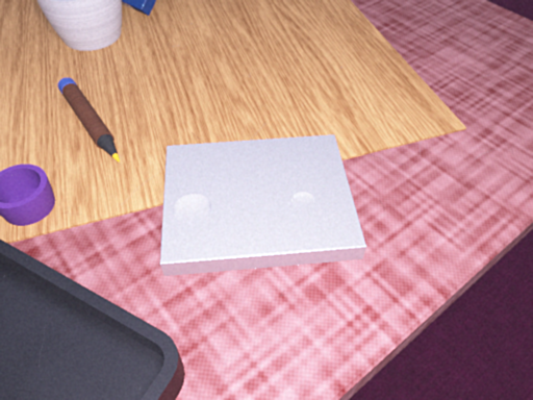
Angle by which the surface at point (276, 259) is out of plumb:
0°
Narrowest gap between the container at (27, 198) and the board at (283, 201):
6.7 centimetres
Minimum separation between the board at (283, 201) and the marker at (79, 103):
3.1 centimetres
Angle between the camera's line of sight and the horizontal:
51°
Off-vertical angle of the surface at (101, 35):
15°
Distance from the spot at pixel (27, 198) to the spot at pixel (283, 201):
14.4 centimetres
